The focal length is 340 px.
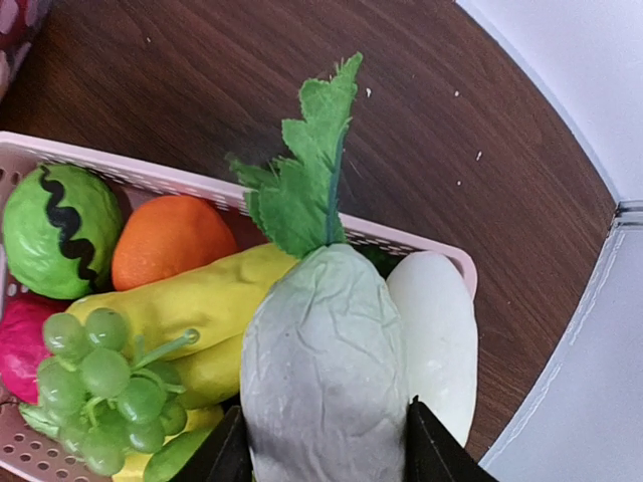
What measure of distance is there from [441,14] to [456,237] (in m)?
0.22

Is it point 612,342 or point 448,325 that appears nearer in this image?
point 448,325

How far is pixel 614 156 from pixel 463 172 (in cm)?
24.9

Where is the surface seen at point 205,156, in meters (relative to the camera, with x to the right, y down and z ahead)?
(-0.085, -0.058, 0.225)

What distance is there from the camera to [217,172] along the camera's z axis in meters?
0.23

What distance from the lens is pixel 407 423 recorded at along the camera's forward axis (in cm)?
8.3

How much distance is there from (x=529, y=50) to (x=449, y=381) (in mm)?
354

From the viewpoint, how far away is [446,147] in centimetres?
26.7

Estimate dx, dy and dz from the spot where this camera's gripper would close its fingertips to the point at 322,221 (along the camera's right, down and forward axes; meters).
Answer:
(-0.003, -0.060, 0.014)

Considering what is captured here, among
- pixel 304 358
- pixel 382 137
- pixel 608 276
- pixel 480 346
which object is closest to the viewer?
pixel 304 358

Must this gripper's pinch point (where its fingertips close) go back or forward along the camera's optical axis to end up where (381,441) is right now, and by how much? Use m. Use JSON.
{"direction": "back", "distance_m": 0.018}

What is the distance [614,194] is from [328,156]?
1.485ft

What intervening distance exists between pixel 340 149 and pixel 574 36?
32.7 cm

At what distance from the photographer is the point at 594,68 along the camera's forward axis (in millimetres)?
246

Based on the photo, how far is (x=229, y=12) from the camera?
0.737 feet

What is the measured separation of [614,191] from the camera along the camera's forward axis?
1.112ft

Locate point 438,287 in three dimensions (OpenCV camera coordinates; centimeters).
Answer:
(5.2, 2.2, 15.0)

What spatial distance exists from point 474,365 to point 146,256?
0.16m

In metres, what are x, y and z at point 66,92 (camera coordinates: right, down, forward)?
(-0.204, -0.115, 0.197)

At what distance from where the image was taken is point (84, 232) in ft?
0.47

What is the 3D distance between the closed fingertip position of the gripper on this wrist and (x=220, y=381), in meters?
0.07

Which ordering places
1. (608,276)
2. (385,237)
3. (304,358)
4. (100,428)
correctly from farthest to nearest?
(608,276), (385,237), (100,428), (304,358)

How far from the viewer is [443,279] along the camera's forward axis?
0.15 m

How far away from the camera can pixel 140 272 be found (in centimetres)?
14.8

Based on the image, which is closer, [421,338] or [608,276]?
[421,338]

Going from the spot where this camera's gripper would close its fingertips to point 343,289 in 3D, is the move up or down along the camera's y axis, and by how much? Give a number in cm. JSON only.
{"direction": "up", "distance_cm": 4.1}

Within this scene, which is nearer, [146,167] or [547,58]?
[146,167]
